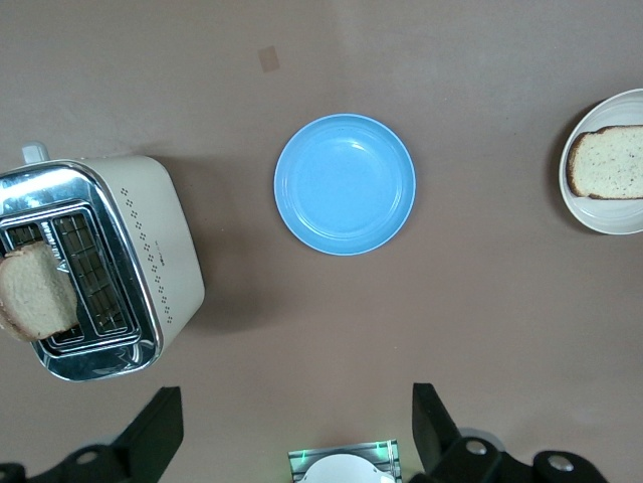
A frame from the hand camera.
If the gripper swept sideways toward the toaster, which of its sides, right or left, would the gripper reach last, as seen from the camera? left
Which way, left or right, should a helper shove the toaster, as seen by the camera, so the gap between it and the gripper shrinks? right
